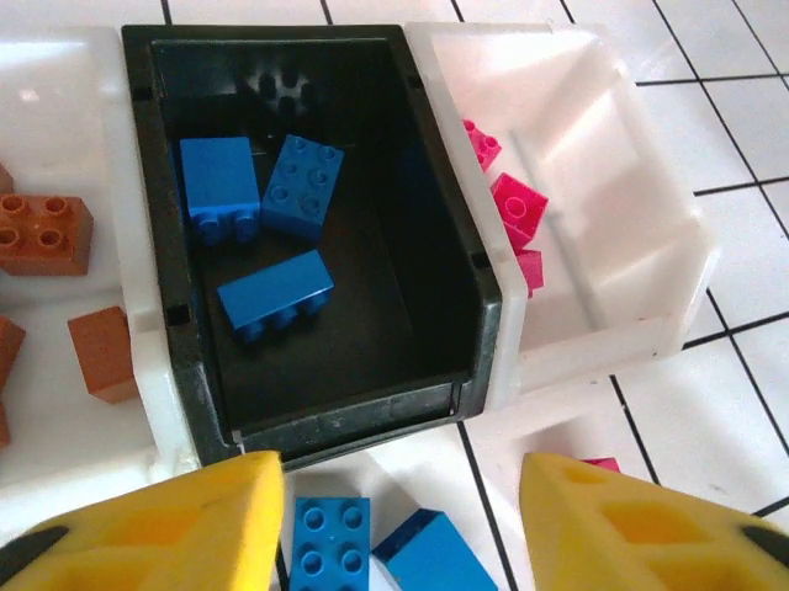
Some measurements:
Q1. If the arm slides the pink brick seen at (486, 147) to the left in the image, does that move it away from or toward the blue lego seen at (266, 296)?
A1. toward

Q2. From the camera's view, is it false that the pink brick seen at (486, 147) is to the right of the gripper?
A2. no

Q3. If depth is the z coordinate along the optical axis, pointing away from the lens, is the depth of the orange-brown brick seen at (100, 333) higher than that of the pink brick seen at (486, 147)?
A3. no

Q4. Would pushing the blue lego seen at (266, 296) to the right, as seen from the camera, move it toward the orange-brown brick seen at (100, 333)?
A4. no

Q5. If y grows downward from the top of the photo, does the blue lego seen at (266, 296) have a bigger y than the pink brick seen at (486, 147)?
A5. yes

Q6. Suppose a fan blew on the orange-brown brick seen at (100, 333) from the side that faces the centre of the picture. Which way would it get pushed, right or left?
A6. left

